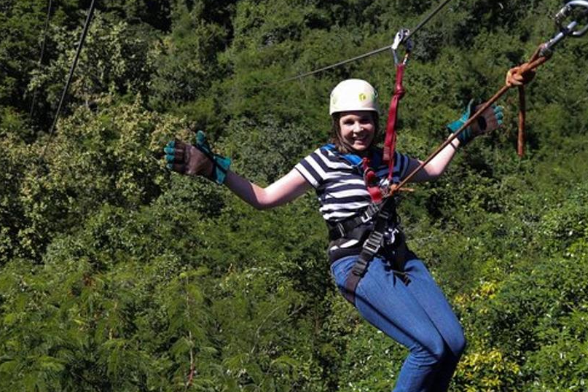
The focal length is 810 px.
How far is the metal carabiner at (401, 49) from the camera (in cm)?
366.2
